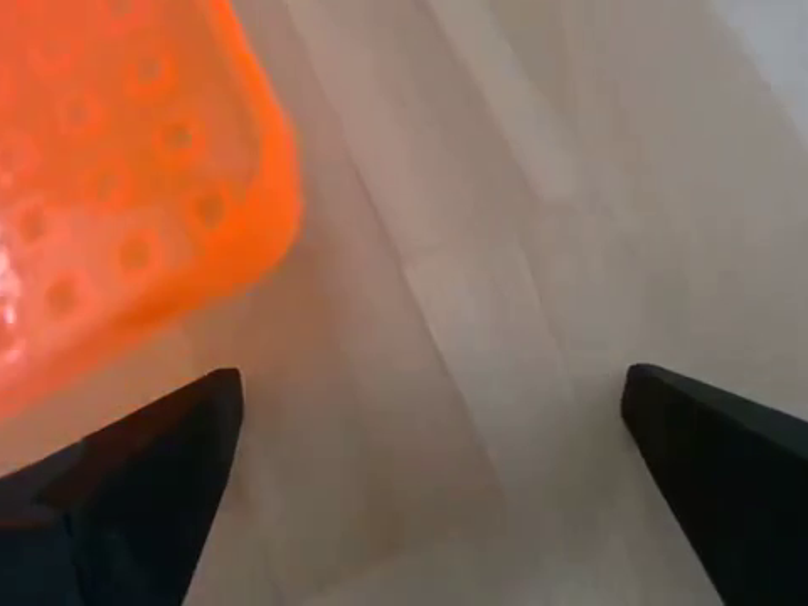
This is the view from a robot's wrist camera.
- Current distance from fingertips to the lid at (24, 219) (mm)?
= 106
